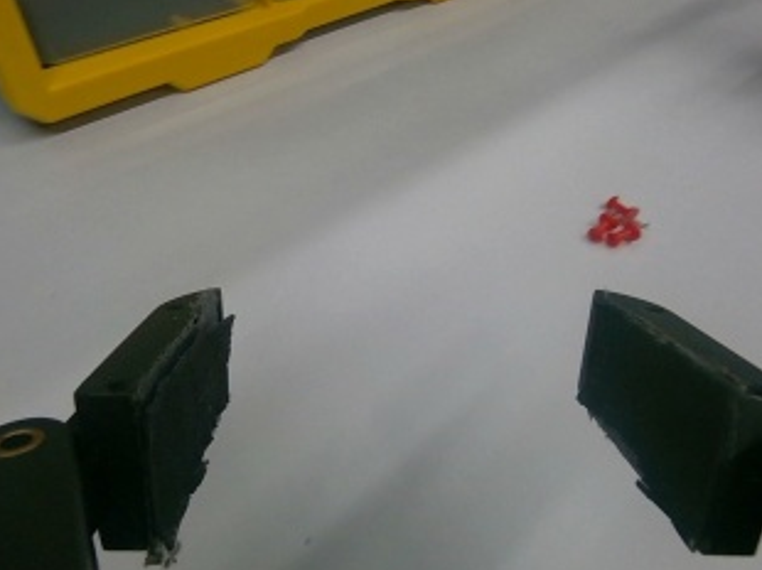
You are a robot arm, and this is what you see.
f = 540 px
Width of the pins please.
around 0.8 inches
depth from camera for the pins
around 9.6 inches
